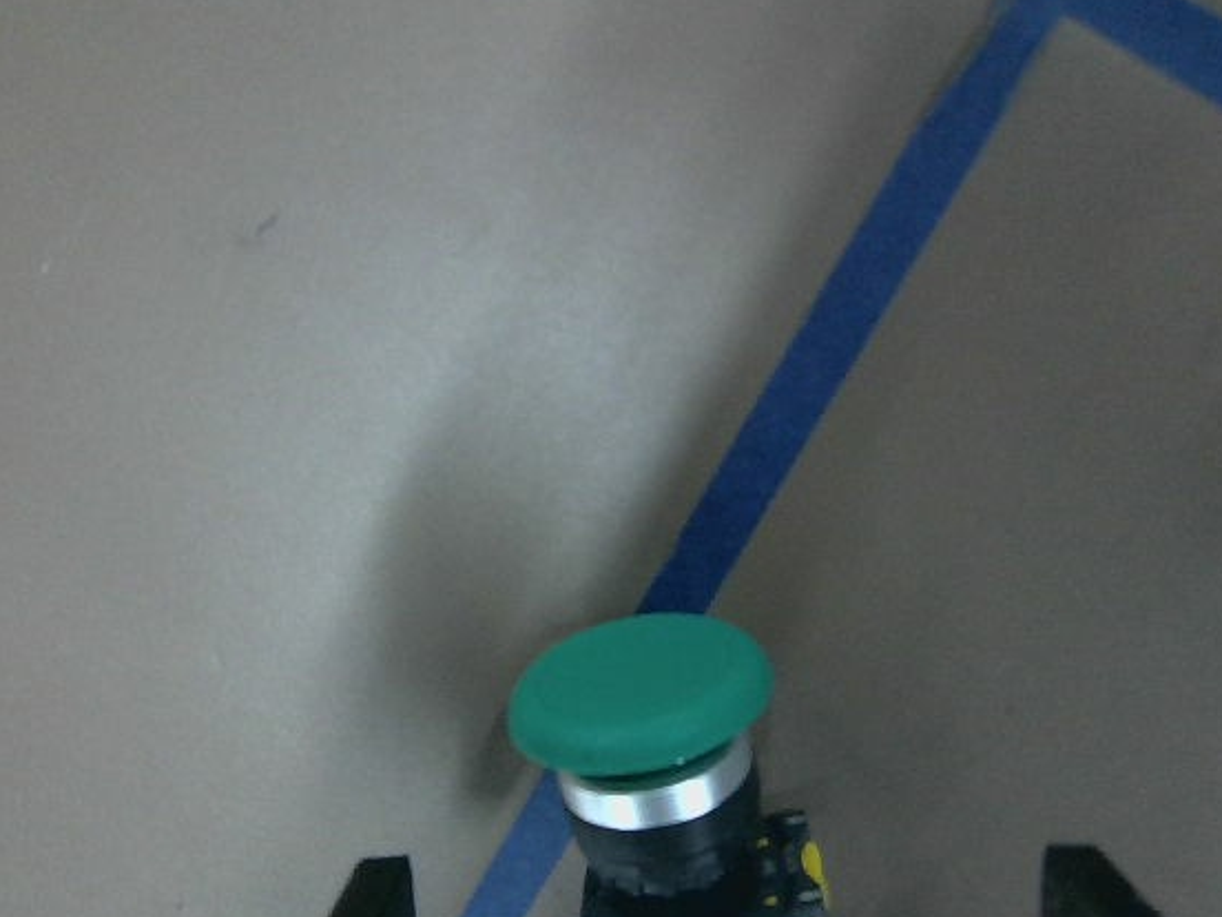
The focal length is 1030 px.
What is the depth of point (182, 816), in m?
0.182
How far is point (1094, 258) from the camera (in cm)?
15.2
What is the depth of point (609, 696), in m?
0.145
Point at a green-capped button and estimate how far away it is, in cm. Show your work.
Location: (645, 692)
Edge pixels: (509, 728), (769, 663)
Apparent span = sqrt((769 - 509)^2 + (728 - 663)^2) = 268 px
True span: about 3.9 cm
Depth = focal length * true span / apparent span = 1030 * 3.9 / 268 = 15.0 cm
